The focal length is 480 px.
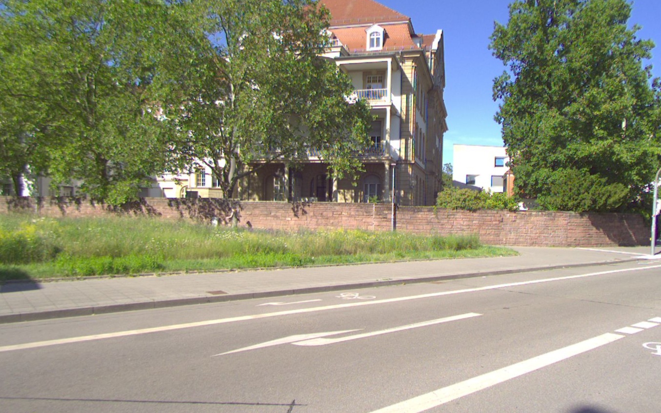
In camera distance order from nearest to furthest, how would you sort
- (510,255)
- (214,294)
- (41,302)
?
1. (41,302)
2. (214,294)
3. (510,255)

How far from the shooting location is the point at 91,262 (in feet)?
36.3

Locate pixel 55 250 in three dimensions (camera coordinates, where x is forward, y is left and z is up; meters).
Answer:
(12.13, 6.77, -1.05)

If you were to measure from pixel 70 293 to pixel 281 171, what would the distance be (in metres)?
34.4

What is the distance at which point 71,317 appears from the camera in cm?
761

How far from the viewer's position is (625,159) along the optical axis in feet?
102

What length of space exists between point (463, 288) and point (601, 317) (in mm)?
3878

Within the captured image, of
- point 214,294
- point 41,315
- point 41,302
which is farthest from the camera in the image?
point 214,294

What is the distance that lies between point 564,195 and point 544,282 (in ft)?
67.1

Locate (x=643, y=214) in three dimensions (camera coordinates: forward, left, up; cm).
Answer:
(3553, -2345, -55)

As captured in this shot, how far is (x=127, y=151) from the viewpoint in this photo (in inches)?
1129

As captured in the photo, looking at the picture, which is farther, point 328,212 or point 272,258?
point 328,212

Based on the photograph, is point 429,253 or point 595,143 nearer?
point 429,253

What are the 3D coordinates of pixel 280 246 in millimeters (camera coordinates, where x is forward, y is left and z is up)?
(15978, 1622, -1296)

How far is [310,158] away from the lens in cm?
4162

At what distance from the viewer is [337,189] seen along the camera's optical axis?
41.1 m

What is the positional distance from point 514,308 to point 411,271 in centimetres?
549

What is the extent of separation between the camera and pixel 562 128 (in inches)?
1311

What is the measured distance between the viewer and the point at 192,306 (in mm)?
8743

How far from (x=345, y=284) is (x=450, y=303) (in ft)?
9.75

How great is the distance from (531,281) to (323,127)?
19.9m

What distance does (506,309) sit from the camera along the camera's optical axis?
28.2 ft
